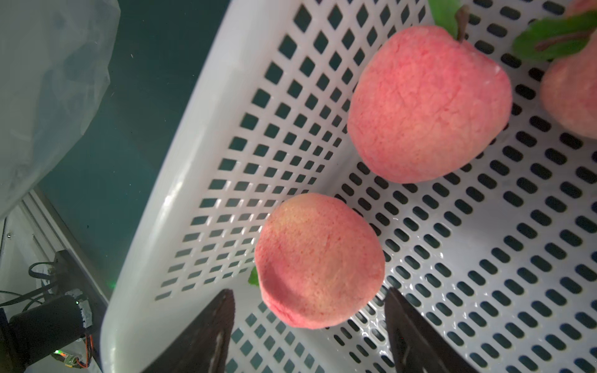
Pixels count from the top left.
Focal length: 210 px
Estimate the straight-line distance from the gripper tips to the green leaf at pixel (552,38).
177 mm.
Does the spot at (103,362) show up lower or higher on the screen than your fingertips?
Lower.
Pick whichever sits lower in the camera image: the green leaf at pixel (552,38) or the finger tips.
The finger tips.
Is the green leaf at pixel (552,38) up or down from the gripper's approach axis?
Up.
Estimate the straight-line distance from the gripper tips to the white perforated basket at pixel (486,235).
119 mm.
